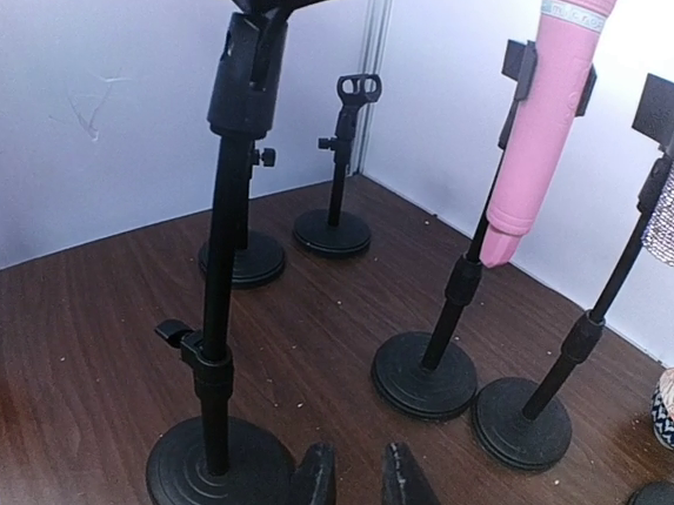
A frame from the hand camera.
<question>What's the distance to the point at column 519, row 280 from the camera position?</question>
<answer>around 557 mm</answer>
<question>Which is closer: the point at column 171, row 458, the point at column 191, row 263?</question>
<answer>the point at column 171, row 458</answer>
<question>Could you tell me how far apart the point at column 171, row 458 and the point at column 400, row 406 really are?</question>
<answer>around 203 mm</answer>
